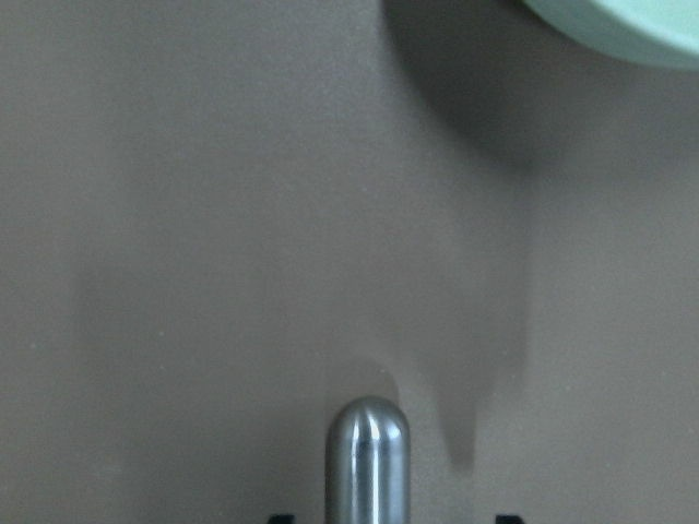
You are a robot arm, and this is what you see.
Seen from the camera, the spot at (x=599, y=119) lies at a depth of 0.165 meters.
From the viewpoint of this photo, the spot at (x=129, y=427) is 0.166 meters away.
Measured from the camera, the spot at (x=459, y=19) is 0.159 meters away.
